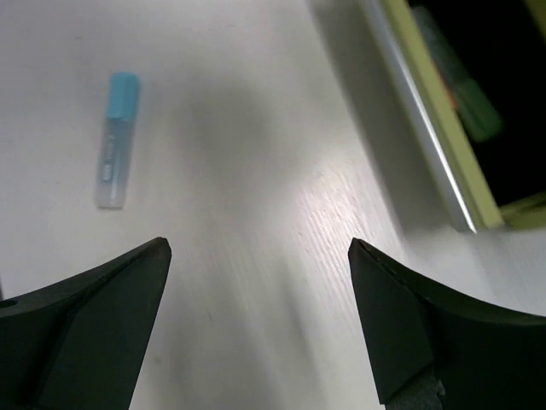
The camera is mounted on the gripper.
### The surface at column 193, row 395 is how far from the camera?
I'd say 25.4 centimetres.

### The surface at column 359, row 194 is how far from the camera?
I'd say 27.5 centimetres.

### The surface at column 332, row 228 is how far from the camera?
I'd say 27.2 centimetres.

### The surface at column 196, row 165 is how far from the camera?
I'd say 28.3 centimetres.

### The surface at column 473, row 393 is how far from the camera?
I'd say 6.4 centimetres.

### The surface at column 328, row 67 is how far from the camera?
I'd say 29.4 centimetres.

